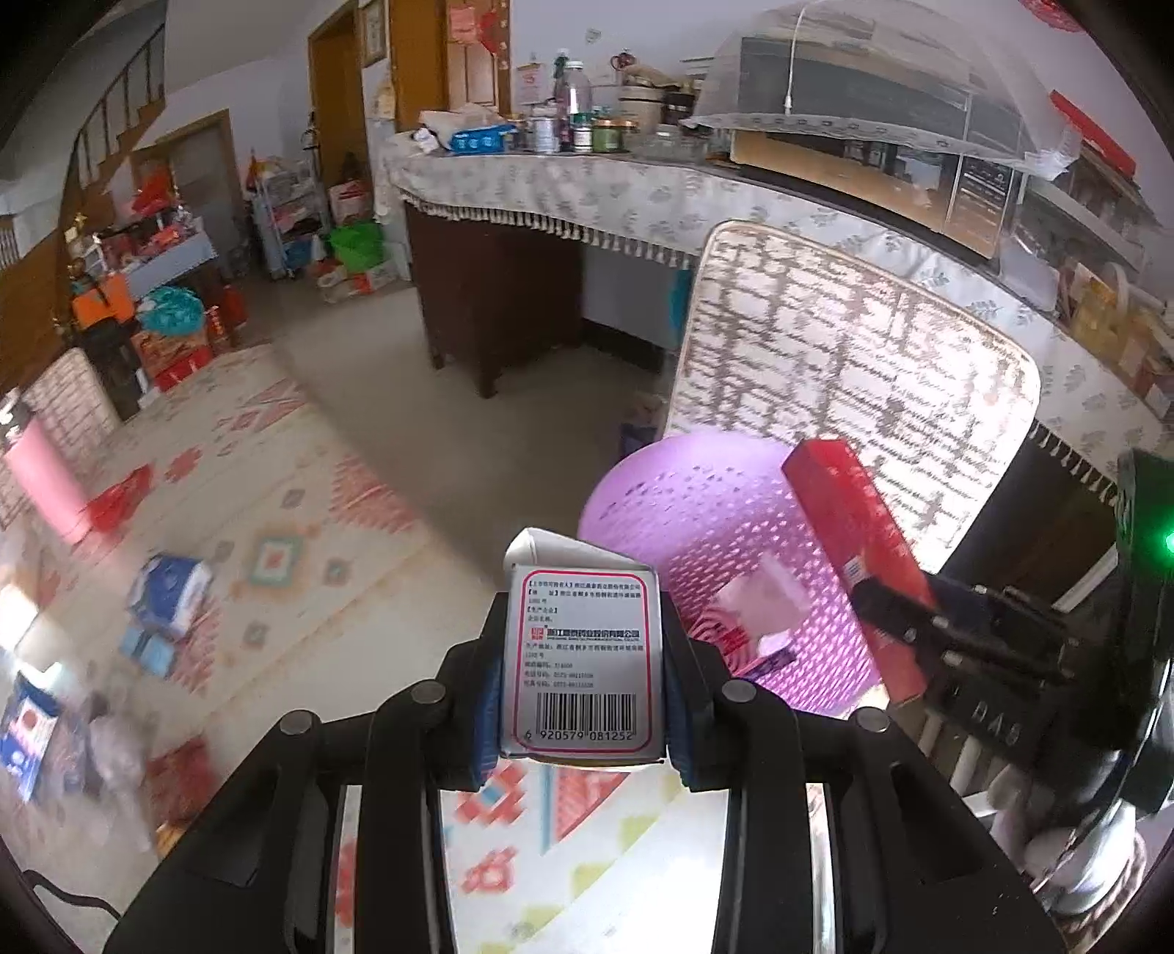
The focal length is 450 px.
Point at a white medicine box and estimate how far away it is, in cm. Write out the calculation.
Location: (584, 661)
Edges: (503, 646), (663, 650)
Apparent size = sqrt((663 - 503)^2 + (650 - 646)^2) = 160 px
Actual size ≈ 3.4 cm
Distance = focal length * actual size / apparent size = 450 * 3.4 / 160 = 9.6 cm
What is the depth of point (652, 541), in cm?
37.0
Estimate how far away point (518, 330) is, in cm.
158.2
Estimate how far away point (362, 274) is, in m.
2.402
